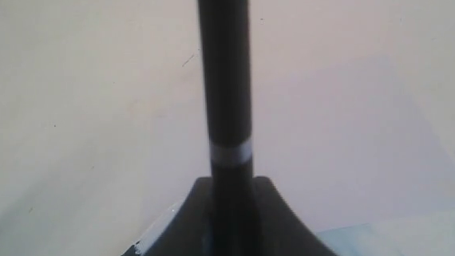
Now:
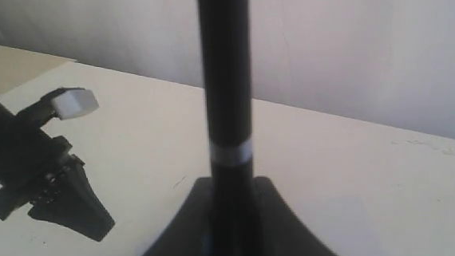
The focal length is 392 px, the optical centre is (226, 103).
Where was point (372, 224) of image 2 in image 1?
[400, 81]
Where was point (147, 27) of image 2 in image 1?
out of view
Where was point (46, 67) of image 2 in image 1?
out of view
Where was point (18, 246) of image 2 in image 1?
[28, 131]
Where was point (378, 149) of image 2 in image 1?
[410, 6]
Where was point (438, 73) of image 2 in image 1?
out of view
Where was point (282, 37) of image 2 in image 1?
out of view
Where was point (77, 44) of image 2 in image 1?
out of view
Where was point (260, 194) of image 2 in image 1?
on the gripper
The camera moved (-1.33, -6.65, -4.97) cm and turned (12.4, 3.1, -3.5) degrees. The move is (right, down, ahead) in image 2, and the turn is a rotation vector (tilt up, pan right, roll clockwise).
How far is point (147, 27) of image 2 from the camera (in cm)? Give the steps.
Same point in image 1: out of view, so can't triangulate
Depth ≈ 105.2 cm
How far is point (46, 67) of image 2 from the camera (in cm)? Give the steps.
Same point in image 1: out of view, so can't triangulate
Depth ≈ 125.5 cm
